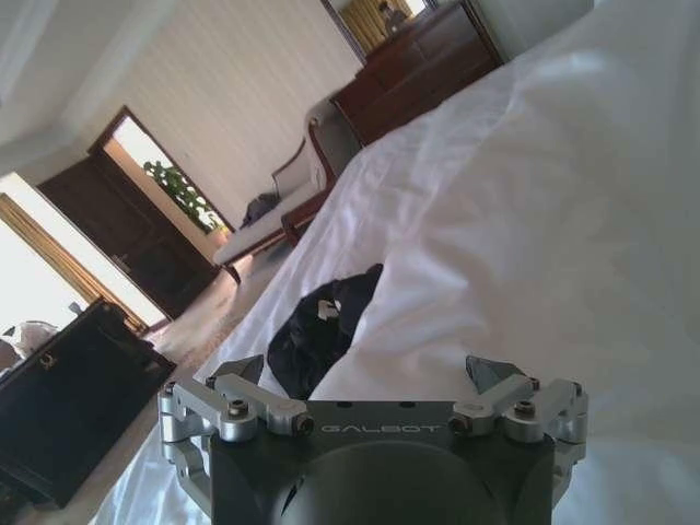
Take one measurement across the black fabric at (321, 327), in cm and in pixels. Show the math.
Physical size ~ 20.7 cm
Edges: (280, 384), (361, 274)
Size in the image = sqrt((361 - 280)**2 + (384 - 274)**2) = 137 px
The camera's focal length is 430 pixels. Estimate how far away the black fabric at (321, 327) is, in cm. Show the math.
Depth = focal length * physical size / size in the image = 430 * 20.7 / 137 = 65.0 cm
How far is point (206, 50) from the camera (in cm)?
380.3
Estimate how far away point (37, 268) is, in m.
4.977
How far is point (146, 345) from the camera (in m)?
3.374
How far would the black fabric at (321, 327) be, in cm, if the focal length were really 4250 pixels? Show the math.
Depth = focal length * physical size / size in the image = 4250 * 20.7 / 137 = 642.2 cm
